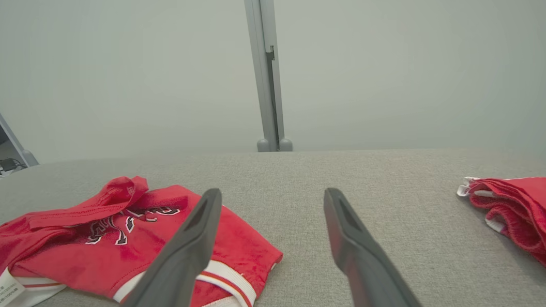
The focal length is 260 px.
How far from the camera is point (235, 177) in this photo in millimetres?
395

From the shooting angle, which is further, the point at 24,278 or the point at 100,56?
the point at 100,56

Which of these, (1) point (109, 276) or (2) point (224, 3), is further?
(2) point (224, 3)

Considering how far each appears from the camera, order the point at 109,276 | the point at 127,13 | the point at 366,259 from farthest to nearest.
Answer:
the point at 127,13 → the point at 109,276 → the point at 366,259

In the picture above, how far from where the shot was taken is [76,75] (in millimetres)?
785

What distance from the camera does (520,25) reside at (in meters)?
0.56

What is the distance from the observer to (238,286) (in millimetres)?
204

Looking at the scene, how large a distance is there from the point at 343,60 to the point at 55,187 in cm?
67.5

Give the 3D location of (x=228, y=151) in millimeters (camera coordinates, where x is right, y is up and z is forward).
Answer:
(-148, 7, 841)

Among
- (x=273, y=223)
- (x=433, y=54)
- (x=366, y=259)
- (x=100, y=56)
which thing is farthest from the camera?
(x=100, y=56)

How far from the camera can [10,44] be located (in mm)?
757

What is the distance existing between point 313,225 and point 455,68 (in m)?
0.60

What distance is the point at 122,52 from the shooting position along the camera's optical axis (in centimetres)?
73.3

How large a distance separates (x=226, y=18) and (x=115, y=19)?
0.31 metres

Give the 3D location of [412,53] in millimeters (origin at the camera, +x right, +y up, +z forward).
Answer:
(333, 239, 630)

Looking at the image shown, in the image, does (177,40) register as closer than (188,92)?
Yes

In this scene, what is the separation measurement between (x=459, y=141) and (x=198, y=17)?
77.9 cm

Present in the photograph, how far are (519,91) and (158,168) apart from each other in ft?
2.80

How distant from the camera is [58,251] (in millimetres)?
227

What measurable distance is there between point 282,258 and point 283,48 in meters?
0.57

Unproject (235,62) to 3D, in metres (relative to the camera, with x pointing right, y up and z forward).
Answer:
(-0.103, 0.244, 0.707)

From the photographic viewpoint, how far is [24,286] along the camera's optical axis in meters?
0.22

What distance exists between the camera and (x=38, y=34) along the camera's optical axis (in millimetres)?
734
